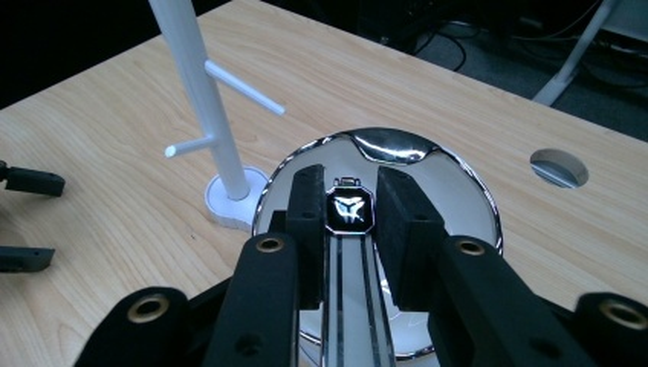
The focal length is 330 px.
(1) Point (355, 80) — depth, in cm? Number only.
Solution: 40.8
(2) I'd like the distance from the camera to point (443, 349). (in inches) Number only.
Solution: 2.7
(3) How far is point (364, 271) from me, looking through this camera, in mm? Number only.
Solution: 88
